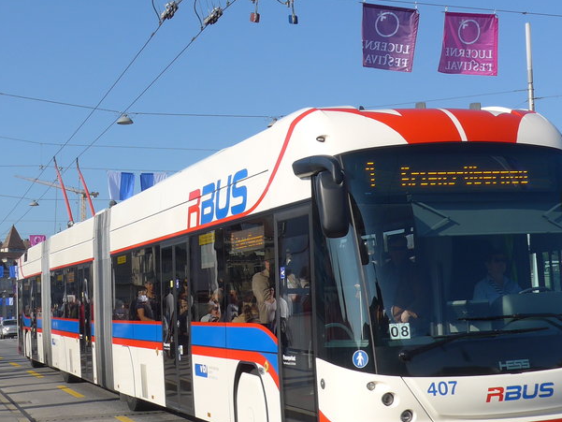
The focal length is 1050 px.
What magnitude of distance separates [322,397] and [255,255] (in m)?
2.07

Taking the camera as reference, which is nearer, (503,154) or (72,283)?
(503,154)

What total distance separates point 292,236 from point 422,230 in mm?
1396

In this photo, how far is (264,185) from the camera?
10.1 meters

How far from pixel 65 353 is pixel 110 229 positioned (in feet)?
18.6

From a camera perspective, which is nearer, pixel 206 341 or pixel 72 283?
pixel 206 341

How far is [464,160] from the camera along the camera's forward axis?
872 cm

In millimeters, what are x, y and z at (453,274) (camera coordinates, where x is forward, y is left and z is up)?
(8232, -1346, -499)

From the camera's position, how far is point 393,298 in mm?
8132

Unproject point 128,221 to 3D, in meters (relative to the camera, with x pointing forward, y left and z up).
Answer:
(16.09, 2.35, -0.16)

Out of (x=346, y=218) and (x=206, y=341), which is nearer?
(x=346, y=218)

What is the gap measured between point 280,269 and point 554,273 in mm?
2427

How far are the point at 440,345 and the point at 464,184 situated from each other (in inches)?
54.6

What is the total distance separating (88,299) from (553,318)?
1248 cm

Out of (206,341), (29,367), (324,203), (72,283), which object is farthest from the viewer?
(29,367)

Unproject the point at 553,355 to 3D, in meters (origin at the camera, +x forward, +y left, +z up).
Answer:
(8.29, -2.14, -1.13)

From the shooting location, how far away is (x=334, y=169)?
26.7 ft

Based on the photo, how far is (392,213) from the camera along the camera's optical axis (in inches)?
329

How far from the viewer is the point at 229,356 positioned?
35.9 ft

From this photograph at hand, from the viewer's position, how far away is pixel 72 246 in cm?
2095

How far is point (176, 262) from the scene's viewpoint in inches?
520

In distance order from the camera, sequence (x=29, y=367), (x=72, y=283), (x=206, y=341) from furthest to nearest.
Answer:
(x=29, y=367) > (x=72, y=283) > (x=206, y=341)

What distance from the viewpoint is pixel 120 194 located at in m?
32.5
